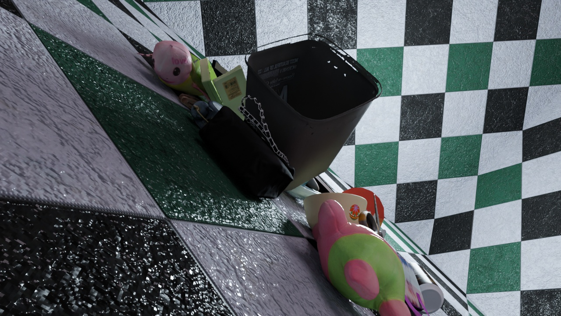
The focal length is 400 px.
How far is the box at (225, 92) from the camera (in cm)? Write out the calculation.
Edges: (239, 65), (239, 117)
True size ~ 11.4 cm
Size in pixels = 117 - 65 = 52 px
Distance from the camera = focal length * true size / size in pixels = 400 * 11.4 / 52 = 87.7 cm
